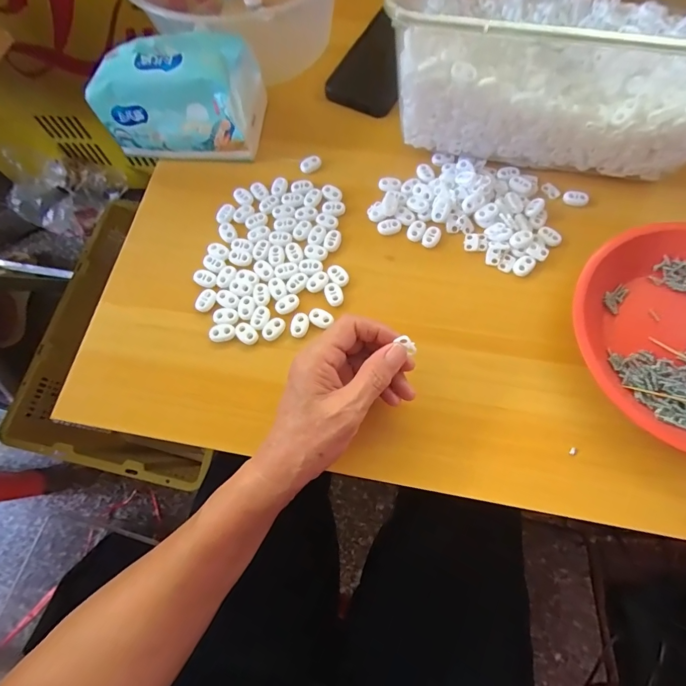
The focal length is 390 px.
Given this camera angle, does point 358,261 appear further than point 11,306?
No

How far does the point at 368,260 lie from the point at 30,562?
0.909 meters

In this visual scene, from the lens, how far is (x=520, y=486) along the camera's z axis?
30.3 centimetres

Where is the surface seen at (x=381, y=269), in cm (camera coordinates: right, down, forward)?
(3.6, -6.9, 36.8)

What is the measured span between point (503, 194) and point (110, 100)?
37.7 cm

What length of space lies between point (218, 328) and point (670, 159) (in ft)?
1.398

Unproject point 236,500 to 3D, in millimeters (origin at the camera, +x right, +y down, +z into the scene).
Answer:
(-72, 106, 265)

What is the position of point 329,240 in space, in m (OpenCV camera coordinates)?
(-0.013, -0.097, 0.373)

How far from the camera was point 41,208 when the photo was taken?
3.068 ft

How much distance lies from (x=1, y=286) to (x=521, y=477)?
3.438 ft

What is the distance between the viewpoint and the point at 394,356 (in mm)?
280

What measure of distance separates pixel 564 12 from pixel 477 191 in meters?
0.228

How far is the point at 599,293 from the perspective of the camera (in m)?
0.343

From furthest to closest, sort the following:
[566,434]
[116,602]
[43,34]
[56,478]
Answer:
1. [56,478]
2. [43,34]
3. [566,434]
4. [116,602]

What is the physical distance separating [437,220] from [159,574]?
14.28 inches

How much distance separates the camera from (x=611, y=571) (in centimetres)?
44.5

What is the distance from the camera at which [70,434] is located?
72.2 centimetres

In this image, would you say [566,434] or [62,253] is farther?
[62,253]

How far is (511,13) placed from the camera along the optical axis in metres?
0.422

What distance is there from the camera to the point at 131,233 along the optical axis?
1.286 feet

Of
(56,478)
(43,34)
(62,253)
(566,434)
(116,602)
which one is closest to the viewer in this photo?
(116,602)

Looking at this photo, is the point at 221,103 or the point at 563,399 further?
the point at 221,103

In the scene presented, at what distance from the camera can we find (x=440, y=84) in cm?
32.6
